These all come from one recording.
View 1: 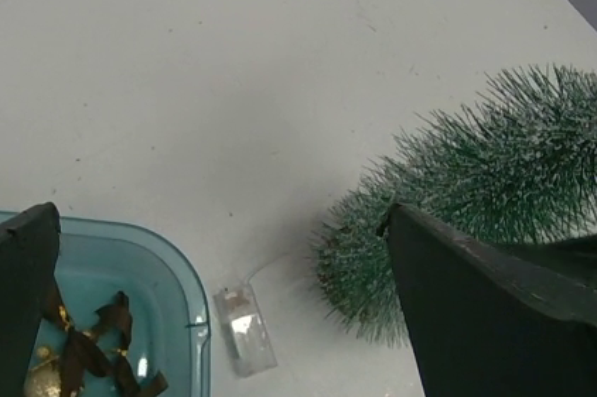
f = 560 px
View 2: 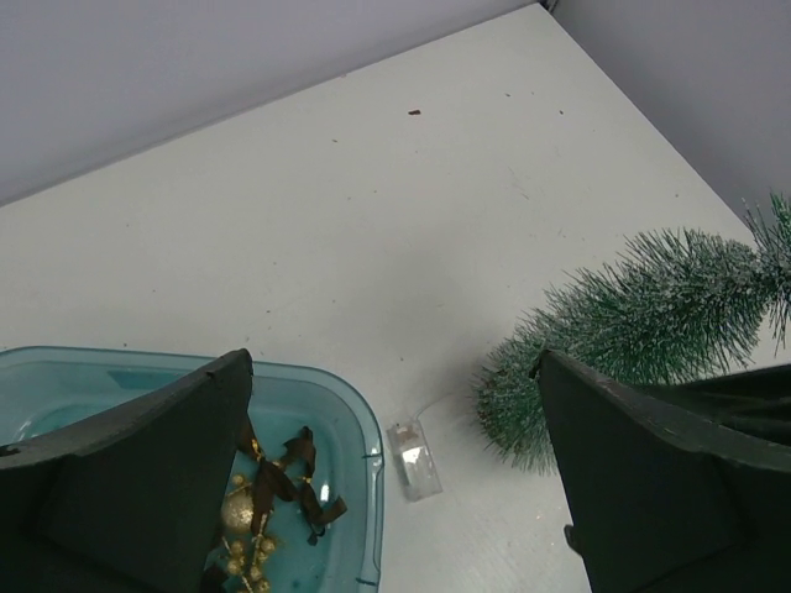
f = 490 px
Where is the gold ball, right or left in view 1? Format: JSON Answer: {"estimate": "left"}
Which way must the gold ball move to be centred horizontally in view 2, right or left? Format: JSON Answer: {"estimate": "right"}
